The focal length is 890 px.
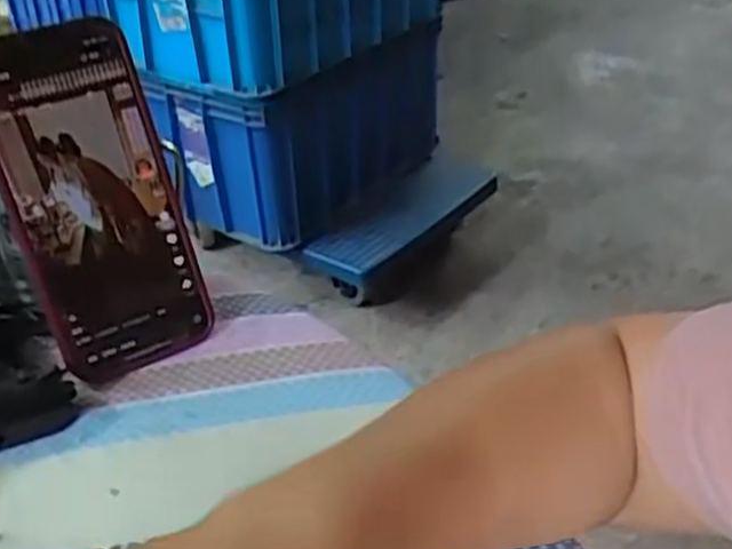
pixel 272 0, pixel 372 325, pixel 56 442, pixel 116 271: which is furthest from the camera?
pixel 372 325

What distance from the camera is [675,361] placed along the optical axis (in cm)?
32.5

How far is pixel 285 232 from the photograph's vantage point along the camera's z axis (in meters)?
1.80

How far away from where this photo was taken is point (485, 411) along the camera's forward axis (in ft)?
1.02

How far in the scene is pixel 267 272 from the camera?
194.8cm

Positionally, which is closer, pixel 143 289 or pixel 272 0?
pixel 143 289

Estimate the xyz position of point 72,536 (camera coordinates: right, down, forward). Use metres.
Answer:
(-0.118, 0.105, 0.351)

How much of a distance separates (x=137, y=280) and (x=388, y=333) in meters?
1.38

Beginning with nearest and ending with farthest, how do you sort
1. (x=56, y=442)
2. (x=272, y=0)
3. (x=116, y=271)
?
(x=56, y=442) < (x=116, y=271) < (x=272, y=0)

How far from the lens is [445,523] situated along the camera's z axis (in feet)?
0.90

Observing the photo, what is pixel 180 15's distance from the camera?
1627mm

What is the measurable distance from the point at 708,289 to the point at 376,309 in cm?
74.9

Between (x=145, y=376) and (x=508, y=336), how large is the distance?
143.2 centimetres

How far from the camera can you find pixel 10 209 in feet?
1.36

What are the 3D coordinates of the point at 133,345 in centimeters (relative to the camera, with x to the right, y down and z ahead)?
(-11.4, 3.5, 43.5)

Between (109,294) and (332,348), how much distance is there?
112 millimetres

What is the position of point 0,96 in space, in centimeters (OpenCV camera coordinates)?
(-16.4, -7.9, 40.4)

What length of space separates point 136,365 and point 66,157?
0.341ft

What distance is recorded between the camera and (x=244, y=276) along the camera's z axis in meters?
1.96

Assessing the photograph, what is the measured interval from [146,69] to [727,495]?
1669mm

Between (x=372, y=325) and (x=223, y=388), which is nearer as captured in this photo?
(x=223, y=388)

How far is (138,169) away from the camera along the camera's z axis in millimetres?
434
